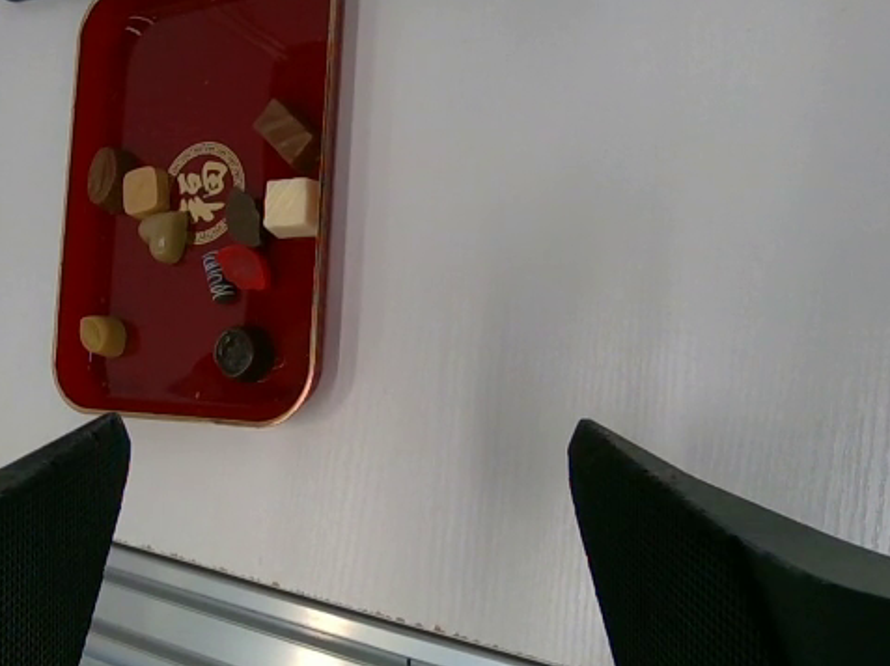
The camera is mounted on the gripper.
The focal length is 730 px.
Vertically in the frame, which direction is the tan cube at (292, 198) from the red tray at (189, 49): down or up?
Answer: down
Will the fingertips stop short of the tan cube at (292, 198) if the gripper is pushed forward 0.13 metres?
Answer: yes
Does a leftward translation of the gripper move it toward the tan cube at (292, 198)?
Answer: yes
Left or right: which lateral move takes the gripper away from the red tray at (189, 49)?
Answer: right
